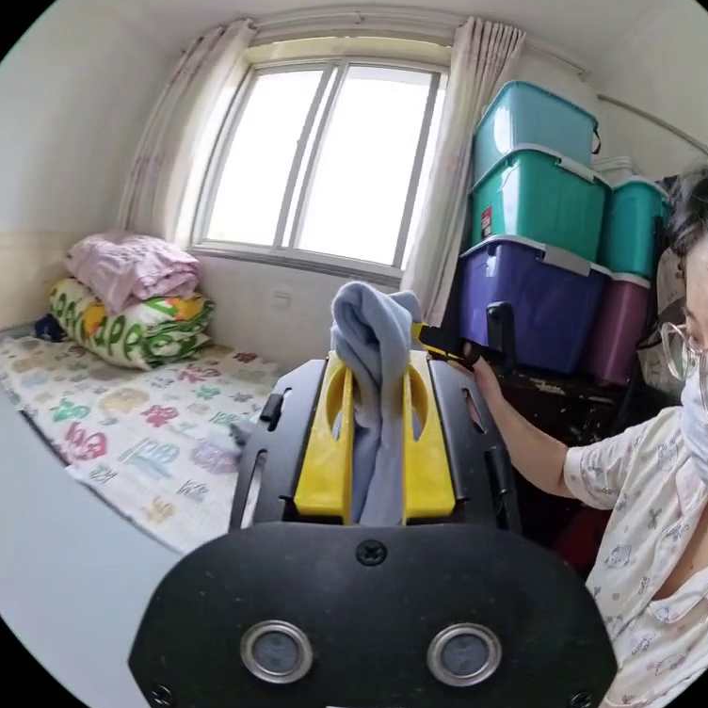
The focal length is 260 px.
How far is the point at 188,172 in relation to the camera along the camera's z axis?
5.764ft

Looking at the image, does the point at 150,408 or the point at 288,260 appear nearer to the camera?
the point at 150,408

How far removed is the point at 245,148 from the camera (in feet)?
6.430

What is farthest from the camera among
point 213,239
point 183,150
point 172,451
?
point 213,239

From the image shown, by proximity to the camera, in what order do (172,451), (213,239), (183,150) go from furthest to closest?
(213,239), (183,150), (172,451)

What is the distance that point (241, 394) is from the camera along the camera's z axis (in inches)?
62.78

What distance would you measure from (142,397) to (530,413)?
205.1 cm

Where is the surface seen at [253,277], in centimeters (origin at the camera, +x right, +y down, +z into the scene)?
(-83.1, -62.1, 204.7)

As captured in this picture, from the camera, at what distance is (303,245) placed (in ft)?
7.025

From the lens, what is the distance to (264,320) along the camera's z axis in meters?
2.136

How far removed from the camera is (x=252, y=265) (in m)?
2.022

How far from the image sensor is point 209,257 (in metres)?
2.024

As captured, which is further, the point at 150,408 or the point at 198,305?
the point at 198,305

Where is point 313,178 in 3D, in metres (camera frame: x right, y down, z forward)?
(-0.375, -1.476, 1.943)

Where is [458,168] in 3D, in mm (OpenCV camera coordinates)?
(634, -1163, 1321)

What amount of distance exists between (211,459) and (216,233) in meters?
2.187

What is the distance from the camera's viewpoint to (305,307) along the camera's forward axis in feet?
6.767

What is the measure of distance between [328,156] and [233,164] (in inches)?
38.59

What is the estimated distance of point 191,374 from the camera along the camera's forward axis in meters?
1.678

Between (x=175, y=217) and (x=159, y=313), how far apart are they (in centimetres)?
97.7

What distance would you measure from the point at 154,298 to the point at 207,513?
62.05 inches

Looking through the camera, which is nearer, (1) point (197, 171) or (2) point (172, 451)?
(2) point (172, 451)

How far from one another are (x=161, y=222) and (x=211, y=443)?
2.052m
